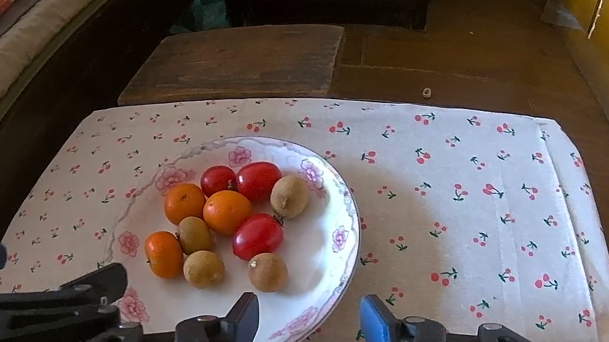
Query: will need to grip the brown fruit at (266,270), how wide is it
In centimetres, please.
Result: about 2.6 centimetres
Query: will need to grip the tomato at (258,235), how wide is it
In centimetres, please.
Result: about 3.6 centimetres
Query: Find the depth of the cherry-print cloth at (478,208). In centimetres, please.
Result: about 25.7 centimetres
